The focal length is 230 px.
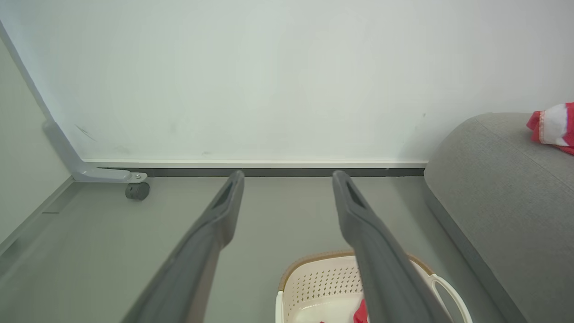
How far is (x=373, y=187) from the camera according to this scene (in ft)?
2.550

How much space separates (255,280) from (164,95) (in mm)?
523

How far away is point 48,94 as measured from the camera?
54.9 cm

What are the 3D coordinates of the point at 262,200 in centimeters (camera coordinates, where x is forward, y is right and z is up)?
(69.8, -7.5, -12.3)

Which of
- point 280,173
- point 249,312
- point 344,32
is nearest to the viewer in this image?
point 249,312

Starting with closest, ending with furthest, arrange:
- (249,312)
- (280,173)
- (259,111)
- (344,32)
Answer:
(249,312) → (344,32) → (259,111) → (280,173)

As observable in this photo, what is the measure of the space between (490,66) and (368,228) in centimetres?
81.4

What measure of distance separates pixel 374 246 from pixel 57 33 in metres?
0.756

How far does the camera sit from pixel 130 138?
646 mm

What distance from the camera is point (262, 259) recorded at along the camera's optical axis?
0.550 metres

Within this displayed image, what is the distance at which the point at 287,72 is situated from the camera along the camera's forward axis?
582 mm

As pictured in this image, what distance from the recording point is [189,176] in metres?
0.740

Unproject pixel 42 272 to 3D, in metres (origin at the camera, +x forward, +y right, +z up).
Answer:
(0.465, -0.564, -0.255)

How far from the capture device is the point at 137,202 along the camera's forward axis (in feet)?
2.116

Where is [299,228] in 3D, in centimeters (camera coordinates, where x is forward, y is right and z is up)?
(62.9, 3.7, -19.1)

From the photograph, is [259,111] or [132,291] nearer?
[132,291]

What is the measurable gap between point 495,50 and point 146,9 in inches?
34.48

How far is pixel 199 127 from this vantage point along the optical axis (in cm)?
64.7

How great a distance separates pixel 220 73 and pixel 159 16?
0.171m

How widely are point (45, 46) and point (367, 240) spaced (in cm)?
78.3

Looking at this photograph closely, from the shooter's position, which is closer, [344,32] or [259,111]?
[344,32]

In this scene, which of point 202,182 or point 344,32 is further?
point 202,182

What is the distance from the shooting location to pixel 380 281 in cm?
6.3
